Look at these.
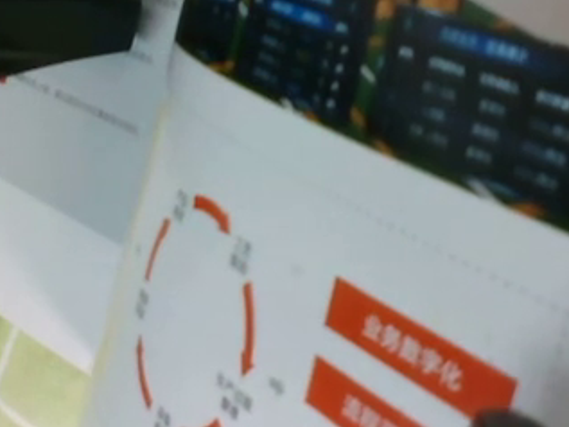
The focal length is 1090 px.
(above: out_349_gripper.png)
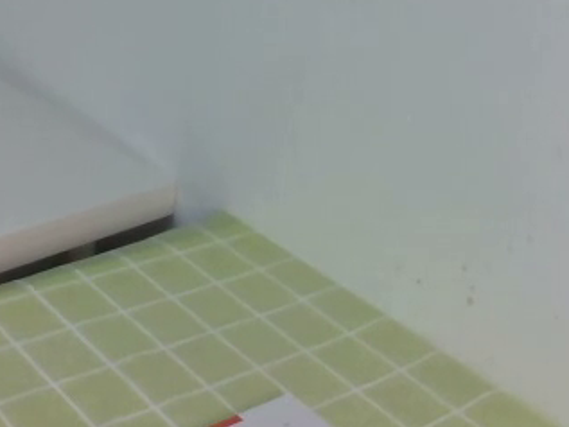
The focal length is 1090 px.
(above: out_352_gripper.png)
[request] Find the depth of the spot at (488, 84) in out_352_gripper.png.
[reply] 65 cm.
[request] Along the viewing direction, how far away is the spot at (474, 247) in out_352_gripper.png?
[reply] 69 cm.
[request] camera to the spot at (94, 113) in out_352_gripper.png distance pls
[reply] 96 cm.
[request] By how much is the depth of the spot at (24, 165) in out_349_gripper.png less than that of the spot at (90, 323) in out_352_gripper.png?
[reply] 37 cm.
